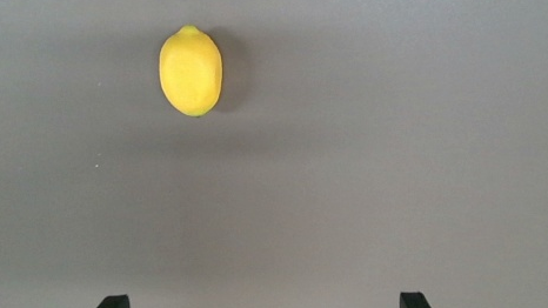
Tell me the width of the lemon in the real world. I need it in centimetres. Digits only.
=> 6.0
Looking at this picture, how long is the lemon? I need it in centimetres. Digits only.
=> 9.0
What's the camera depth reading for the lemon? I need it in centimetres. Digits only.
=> 43.6
